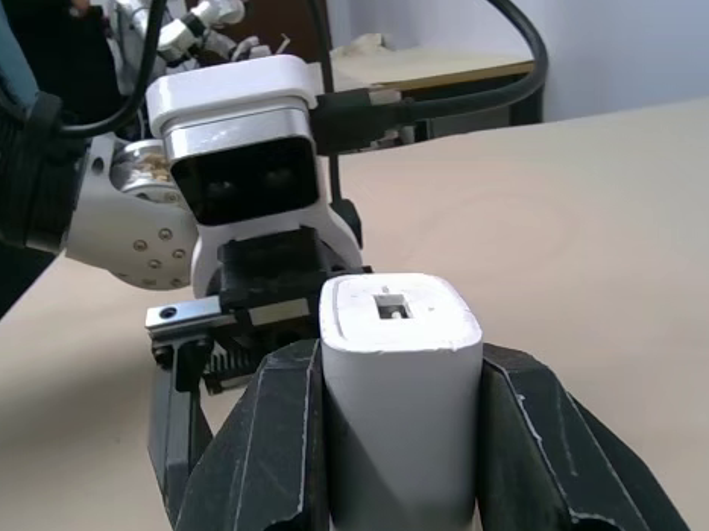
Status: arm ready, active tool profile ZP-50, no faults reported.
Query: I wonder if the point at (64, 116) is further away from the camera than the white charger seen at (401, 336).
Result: yes
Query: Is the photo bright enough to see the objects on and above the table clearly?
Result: Yes, it's well lit
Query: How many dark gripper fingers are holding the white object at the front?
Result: Two dark fingers are holding it.
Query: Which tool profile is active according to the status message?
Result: Profile ZP-50
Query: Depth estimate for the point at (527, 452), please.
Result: I'd say 6.6 centimetres.
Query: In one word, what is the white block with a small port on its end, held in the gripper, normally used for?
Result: Charging
